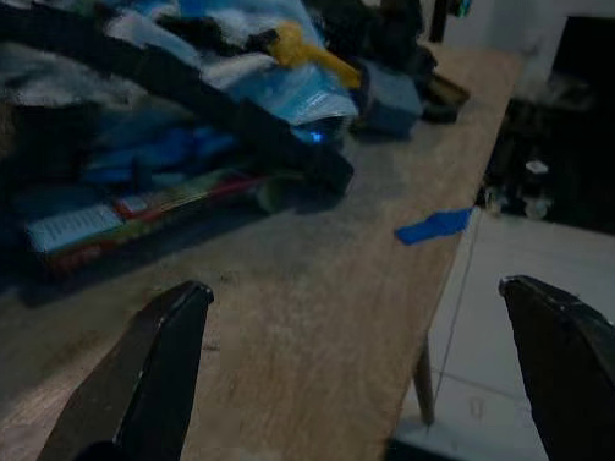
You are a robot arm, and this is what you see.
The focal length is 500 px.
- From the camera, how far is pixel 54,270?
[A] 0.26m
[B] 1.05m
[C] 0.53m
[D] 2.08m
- A
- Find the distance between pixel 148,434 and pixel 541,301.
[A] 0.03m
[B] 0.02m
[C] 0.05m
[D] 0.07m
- D
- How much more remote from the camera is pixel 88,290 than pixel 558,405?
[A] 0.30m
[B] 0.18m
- B
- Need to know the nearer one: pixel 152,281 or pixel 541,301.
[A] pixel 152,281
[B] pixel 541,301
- B
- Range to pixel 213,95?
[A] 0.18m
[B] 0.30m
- B
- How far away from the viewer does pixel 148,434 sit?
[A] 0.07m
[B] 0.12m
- A
